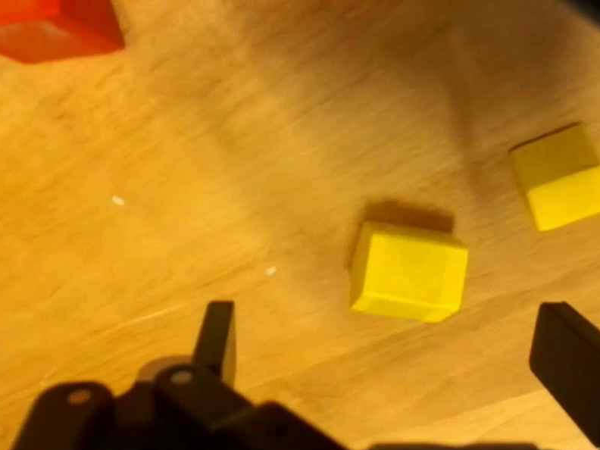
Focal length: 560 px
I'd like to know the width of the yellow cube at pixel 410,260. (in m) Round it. 0.05 m.
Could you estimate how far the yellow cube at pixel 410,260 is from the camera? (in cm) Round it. 22 cm.
